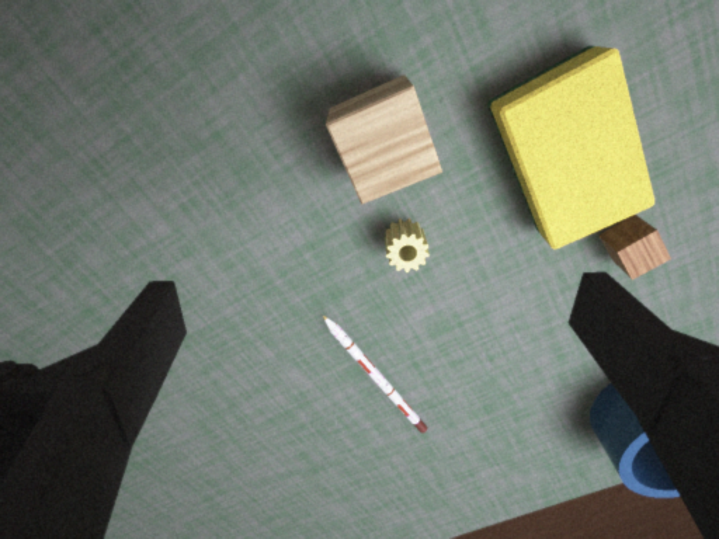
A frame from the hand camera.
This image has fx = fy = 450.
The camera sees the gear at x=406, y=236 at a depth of 0.263 m.
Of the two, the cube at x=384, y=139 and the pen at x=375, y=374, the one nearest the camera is the cube.
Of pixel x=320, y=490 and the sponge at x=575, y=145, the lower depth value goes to the sponge at x=575, y=145.
